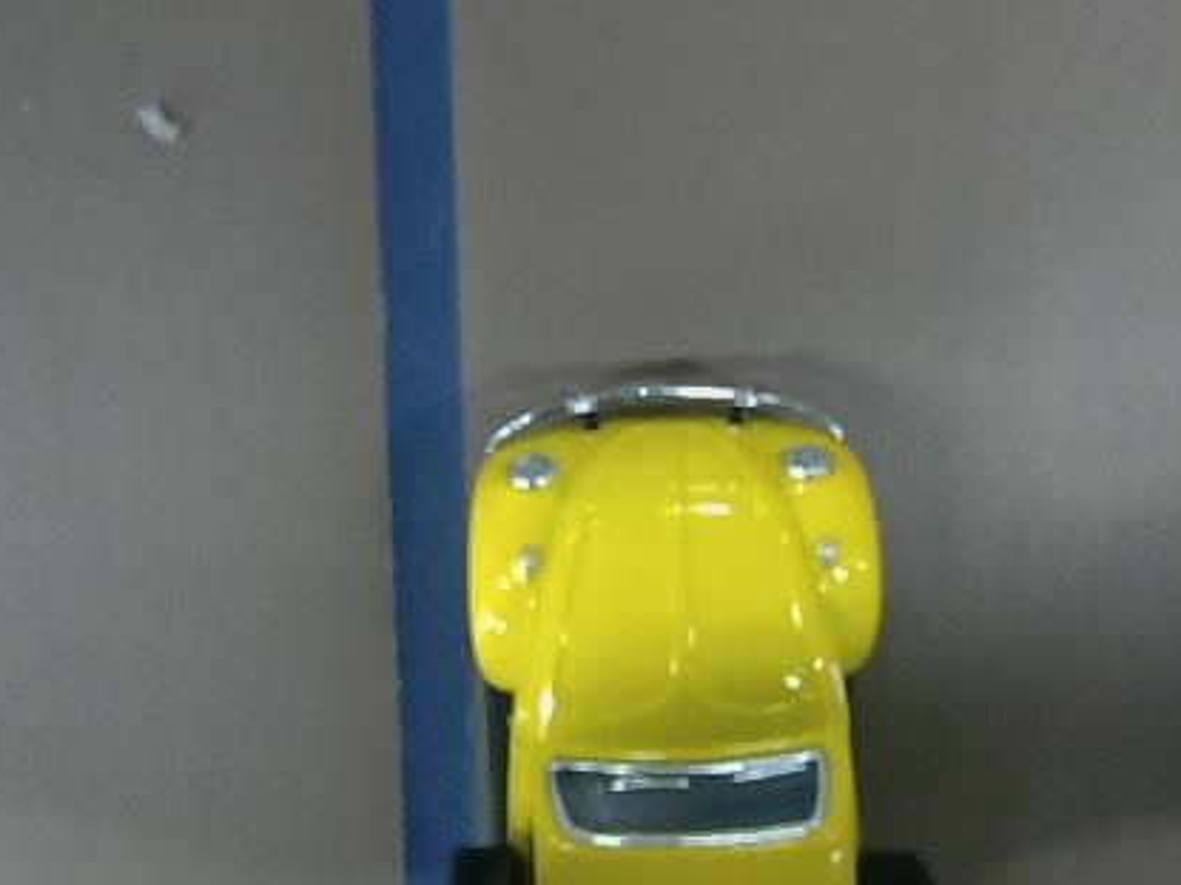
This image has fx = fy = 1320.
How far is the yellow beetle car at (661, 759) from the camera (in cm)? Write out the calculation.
True size ≈ 3.7 cm
Edges: (507, 759), (849, 759)
Apparent size = 849 - 507 = 342 px
Depth = focal length × true size / apparent size = 1320 × 3.7 / 342 = 14.3 cm
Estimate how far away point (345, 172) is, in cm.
17.0
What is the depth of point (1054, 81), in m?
0.169
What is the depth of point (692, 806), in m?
0.140
